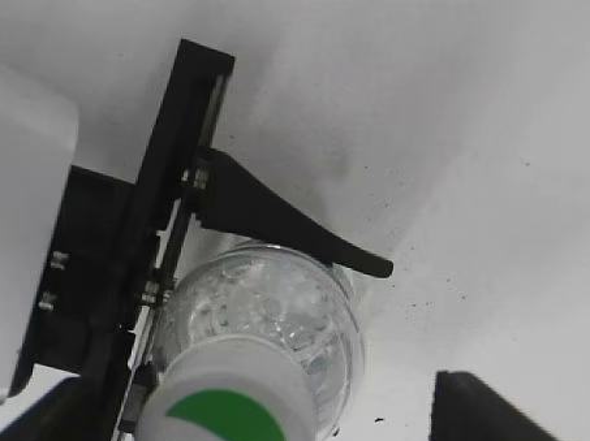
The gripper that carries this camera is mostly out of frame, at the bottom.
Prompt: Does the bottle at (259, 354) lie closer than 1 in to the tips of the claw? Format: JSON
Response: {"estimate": true}

